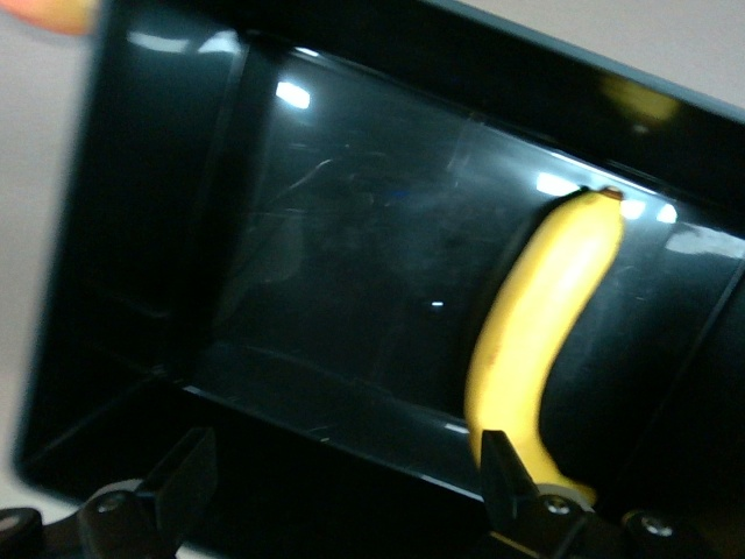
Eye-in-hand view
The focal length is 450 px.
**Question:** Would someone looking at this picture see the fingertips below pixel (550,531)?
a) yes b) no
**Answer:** b) no

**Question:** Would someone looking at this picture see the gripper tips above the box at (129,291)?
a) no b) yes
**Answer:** a) no

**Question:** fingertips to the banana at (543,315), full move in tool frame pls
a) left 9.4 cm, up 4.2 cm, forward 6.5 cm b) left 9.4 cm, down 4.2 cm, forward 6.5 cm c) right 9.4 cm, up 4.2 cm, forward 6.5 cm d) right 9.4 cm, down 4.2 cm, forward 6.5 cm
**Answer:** c) right 9.4 cm, up 4.2 cm, forward 6.5 cm

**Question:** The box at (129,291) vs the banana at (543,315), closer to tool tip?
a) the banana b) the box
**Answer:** a) the banana

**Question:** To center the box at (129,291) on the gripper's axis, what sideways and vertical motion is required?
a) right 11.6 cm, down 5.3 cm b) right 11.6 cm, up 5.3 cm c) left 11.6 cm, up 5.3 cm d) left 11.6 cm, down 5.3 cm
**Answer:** c) left 11.6 cm, up 5.3 cm

